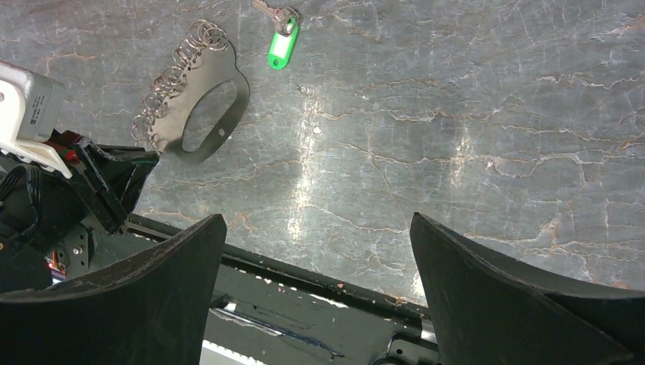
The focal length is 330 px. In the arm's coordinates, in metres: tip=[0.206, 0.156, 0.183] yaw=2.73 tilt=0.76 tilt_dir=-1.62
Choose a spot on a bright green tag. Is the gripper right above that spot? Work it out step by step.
Bright green tag: at (281, 49)
Where the gripper would land: (376, 168)
Error right in the picture: about -0.091 m
Error up in the picture: about 0.112 m
Picture right, in the arm's axes = (cos(yaw), sin(yaw)) = (cos(2.73), sin(2.73)) = (-0.916, 0.400)
Picture up, in the arm's axes = (-sin(yaw), cos(yaw)) = (-0.400, -0.916)
Move = error right * picture right + error up * picture up = -0.091 * (-0.916, 0.400) + 0.112 * (-0.400, -0.916) = (0.039, -0.139) m
Target = tip + move = (0.206, 0.156) + (0.039, -0.139) = (0.245, 0.017) m
Distance to move = sqrt(0.039^2 + (-0.139)^2) = 0.144 m
Lined up (within 0.02 m)? 0.144 >= 0.02, so no
